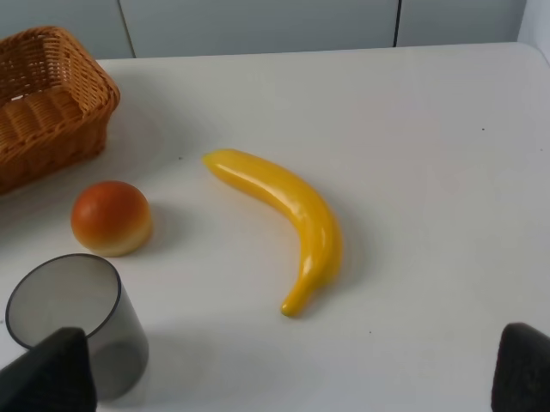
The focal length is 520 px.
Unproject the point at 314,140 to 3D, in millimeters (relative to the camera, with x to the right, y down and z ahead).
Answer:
(40, -70, 546)

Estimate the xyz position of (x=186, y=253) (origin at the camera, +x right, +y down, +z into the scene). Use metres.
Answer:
(-0.080, 0.041, 0.458)

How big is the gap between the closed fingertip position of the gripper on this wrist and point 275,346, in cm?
29.0

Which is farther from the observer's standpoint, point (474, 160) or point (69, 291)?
point (474, 160)

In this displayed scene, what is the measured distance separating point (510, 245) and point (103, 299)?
33.3cm

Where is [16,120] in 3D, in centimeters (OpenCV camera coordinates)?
(-27.4, -9.1, 55.7)

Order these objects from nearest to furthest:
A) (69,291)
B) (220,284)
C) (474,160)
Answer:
(69,291) → (220,284) → (474,160)

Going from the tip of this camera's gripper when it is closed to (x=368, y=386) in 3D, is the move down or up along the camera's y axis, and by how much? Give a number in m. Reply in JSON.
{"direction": "down", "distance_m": 0.099}

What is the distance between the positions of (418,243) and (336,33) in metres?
0.446

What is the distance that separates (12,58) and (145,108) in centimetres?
15.1

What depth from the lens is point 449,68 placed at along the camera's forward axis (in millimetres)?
618

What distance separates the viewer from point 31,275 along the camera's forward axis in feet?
1.098

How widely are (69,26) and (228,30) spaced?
0.810ft

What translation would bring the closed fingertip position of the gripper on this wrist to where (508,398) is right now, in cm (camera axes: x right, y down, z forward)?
(5.0, 1.4, 0.1)

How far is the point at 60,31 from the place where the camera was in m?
0.573

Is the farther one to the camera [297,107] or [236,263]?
[297,107]

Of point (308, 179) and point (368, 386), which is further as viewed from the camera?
point (308, 179)

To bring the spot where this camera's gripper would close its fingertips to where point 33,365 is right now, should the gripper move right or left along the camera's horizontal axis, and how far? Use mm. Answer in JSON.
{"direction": "left", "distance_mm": 48}

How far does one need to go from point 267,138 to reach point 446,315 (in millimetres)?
253

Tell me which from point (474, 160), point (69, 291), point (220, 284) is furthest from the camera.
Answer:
point (474, 160)

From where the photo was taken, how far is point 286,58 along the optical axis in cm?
64.2

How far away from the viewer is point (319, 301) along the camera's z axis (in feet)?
1.386

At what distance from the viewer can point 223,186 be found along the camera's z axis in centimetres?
50.8

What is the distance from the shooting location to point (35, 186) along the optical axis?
0.517m

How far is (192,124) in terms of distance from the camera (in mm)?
570

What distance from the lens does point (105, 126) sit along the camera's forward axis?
0.512m
